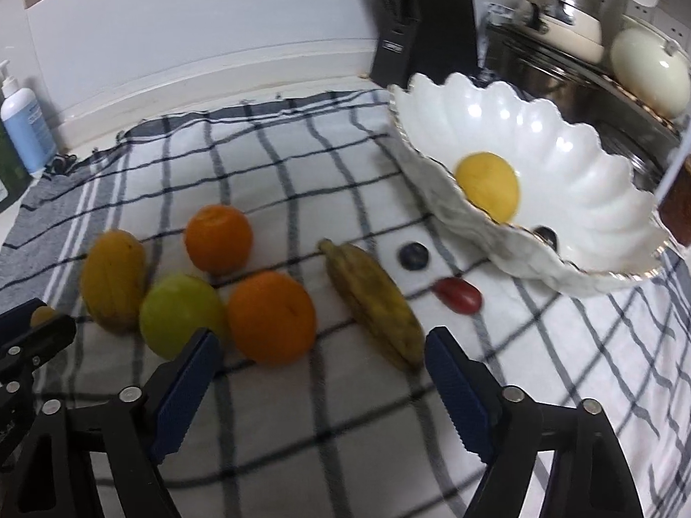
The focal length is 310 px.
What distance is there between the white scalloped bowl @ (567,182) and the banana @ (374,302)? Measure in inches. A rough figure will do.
Looks like 11 inches.
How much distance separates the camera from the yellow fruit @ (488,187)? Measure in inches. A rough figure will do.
The yellow fruit @ (488,187) sits about 7 inches away.
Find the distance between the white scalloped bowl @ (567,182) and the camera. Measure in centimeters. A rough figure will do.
Around 26 centimeters.
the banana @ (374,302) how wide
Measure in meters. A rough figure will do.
About 0.03 meters, judging by the image.
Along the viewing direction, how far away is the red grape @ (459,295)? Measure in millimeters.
About 172 millimeters from the camera.
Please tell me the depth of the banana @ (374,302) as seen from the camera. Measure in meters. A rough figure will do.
The depth is 0.16 meters.
